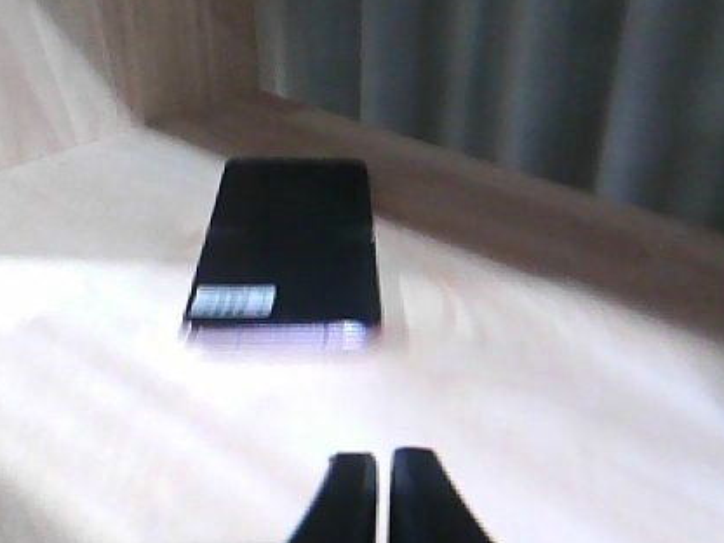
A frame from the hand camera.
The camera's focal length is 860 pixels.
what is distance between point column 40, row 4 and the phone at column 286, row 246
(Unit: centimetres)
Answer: 19.2 centimetres.
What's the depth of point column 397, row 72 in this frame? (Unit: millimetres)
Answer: 609 millimetres.
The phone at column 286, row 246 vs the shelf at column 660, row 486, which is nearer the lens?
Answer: The shelf.
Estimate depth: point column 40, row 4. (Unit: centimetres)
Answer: 44.8 centimetres.
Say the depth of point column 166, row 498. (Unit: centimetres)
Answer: 25.8 centimetres.
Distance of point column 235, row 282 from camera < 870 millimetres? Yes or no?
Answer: Yes.
